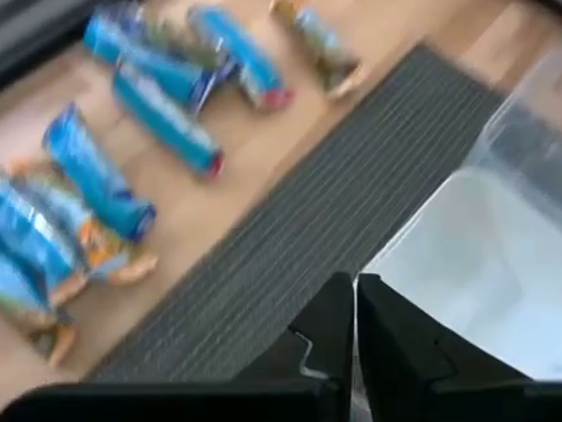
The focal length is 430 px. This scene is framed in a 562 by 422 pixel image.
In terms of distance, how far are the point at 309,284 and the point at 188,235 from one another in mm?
99

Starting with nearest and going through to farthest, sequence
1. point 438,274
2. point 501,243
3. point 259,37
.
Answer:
point 501,243 < point 438,274 < point 259,37

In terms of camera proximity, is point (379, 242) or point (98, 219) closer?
point (98, 219)

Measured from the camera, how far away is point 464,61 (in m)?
0.415

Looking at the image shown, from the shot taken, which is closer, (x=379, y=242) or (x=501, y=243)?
(x=501, y=243)

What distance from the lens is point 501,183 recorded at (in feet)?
0.882

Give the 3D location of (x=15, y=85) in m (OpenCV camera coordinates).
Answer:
(-0.226, -0.107, 0.383)

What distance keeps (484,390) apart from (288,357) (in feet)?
0.100

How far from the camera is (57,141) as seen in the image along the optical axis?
1.118ft

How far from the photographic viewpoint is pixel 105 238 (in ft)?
0.997

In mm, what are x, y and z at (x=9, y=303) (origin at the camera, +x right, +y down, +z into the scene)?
(-172, 59, 286)

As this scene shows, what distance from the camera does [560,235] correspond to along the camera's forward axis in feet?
0.849

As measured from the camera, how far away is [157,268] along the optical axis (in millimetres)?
324

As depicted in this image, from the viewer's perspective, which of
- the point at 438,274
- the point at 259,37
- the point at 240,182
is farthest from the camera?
the point at 259,37

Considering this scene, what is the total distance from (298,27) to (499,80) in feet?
0.664

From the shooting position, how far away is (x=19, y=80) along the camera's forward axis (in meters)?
0.384

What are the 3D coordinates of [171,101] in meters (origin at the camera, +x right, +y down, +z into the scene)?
(-0.089, -0.090, 0.363)

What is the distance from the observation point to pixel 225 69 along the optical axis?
14.88 inches

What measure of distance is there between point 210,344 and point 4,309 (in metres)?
0.131

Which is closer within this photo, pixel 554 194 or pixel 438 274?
pixel 438 274

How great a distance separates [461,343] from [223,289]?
10.43 inches

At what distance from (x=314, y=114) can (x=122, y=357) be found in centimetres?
24.6

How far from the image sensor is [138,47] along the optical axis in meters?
0.381
